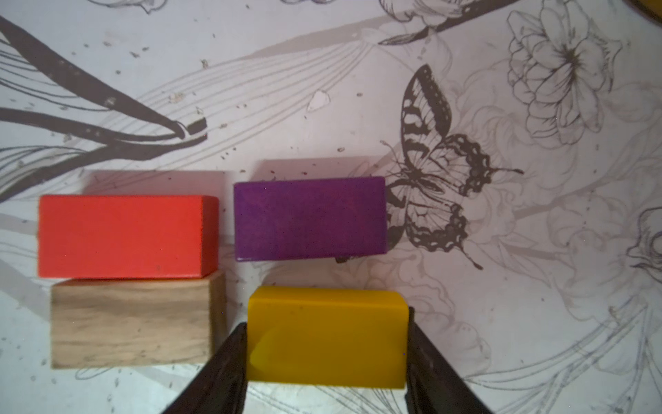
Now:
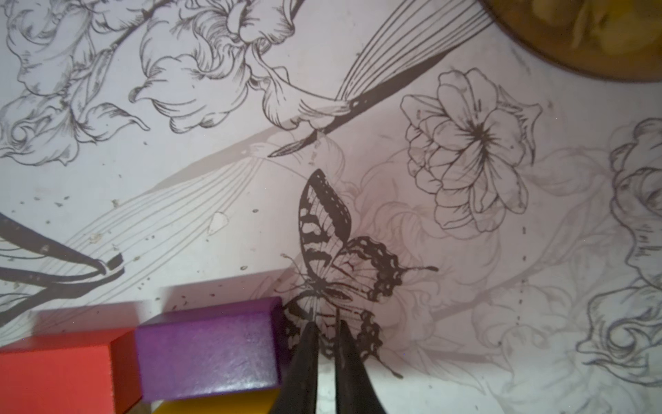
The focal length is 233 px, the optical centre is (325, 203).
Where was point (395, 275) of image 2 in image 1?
[486, 174]
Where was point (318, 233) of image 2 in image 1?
[418, 125]
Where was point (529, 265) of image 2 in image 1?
[598, 178]
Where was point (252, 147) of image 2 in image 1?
[363, 32]
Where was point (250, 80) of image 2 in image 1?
out of view
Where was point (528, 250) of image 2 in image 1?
[598, 165]
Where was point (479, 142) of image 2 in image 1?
[570, 65]
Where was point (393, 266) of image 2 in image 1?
[485, 165]
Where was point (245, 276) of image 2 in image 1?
[341, 158]
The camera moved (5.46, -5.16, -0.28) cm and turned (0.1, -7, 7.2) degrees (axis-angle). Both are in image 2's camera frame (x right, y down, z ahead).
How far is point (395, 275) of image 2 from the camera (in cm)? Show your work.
Same point in image 1: (486, 174)
Lens distortion: small
Corrected for the turn = (486, 174) rotated by (-0.1, 7, -7.2) degrees = (526, 148)
Parallax in x = 526 - 395 = 131 px
Pixels from centre = 526 - 325 = 201 px
Depth = (focal length · move right - pixels from centre · move ahead) / parallax = (233 · 5.46 - 201 · (-0.28)) / 131 = (1272.18 - (-56.28)) / 131 = 1328.46 / 131 = 10.1 cm
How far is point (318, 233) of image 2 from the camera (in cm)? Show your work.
Same point in image 1: (418, 125)
Lens distortion: small
Corrected for the turn = (418, 125) rotated by (-0.1, 7, -7.2) degrees = (441, 108)
Parallax in y = 108 - 233 = -125 px
Pixels from centre = 108 - 203 = -95 px
Depth = (focal length · move down - pixels from centre · move ahead) / parallax = (233 · (-5.16) - (-95) · (-0.28)) / (-125) = (-1202.28 - 26.6) / (-125) = -1228.88 / (-125) = 9.8 cm
